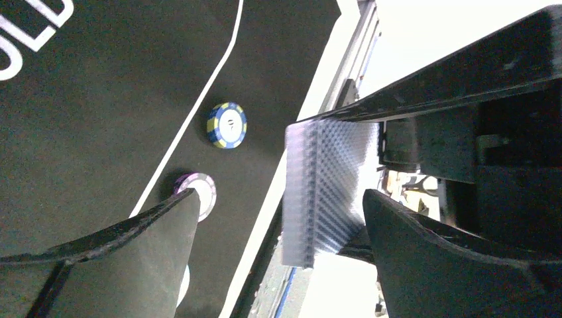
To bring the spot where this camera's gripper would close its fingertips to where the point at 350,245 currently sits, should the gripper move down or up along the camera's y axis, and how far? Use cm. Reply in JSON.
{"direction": "down", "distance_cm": 2.7}

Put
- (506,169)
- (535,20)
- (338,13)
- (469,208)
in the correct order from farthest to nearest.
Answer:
(338,13) → (469,208) → (506,169) → (535,20)

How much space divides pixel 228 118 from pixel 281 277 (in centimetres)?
21.6

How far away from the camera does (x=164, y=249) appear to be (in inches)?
4.18

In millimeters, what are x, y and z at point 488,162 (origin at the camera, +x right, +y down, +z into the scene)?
(97, 1, 133)

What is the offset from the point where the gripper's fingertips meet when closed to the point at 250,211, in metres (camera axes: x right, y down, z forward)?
(-0.031, 0.037, 0.149)

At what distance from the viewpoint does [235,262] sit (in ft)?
0.93

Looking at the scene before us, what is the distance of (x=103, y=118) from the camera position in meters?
0.17

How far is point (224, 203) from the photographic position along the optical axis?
0.868 ft

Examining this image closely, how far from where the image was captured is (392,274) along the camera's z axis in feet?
0.35

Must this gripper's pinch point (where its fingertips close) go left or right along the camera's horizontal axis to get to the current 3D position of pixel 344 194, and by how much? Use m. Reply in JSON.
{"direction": "right", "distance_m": 0.032}

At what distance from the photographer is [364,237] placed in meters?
0.15

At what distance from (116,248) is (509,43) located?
0.14 m

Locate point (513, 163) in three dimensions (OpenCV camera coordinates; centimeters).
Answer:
(10.3, 0.2, 12.6)

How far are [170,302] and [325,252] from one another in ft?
0.22

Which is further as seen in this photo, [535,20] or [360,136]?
[360,136]

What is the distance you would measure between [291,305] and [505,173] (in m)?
0.33

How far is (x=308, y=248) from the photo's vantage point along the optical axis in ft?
0.38

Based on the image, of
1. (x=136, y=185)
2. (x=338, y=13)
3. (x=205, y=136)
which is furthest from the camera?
(x=338, y=13)

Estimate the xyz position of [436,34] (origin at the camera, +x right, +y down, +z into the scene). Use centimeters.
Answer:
(31.3, -25.6, 57.6)

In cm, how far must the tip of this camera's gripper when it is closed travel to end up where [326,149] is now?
4.3

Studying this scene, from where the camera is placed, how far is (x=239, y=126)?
25.9 cm

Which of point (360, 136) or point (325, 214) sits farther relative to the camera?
point (360, 136)

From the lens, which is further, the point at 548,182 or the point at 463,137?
the point at 463,137

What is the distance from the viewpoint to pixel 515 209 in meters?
0.11

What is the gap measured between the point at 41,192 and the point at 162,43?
0.12m

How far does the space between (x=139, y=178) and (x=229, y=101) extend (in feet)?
0.35
